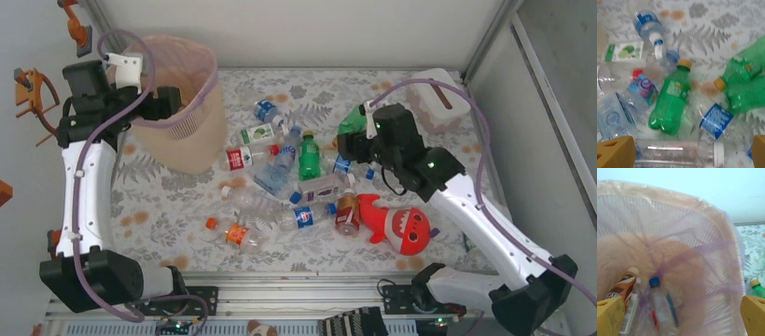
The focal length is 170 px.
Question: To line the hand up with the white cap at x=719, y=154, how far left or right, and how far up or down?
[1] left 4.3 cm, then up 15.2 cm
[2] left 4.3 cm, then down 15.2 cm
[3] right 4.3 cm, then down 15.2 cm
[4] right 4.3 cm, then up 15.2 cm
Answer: 3

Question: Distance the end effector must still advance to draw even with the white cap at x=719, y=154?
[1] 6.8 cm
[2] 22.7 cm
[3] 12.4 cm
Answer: 3

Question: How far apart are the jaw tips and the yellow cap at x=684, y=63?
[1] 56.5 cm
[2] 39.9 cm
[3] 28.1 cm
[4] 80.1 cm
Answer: 3

